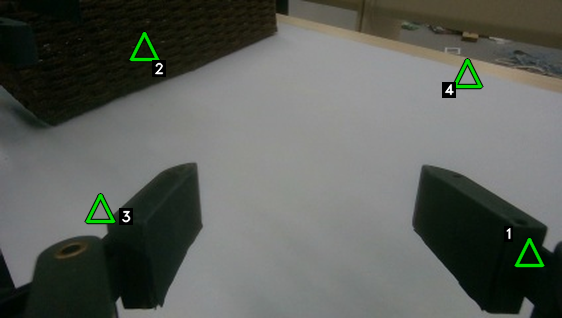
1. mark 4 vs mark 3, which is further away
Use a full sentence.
Seen from the camera, of mark 4 and mark 3 the further one is mark 4.
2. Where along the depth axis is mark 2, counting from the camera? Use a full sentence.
Mark 2 is at a depth of 361 millimeters.
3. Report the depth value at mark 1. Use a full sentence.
Mark 1 sits 67 millimeters from the camera.
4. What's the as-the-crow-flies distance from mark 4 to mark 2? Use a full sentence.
Mark 2 lies at a distance from mark 4 of about 419 millimeters.
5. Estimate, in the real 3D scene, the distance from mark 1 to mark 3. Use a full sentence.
From mark 1 to mark 3 it is 264 millimeters.
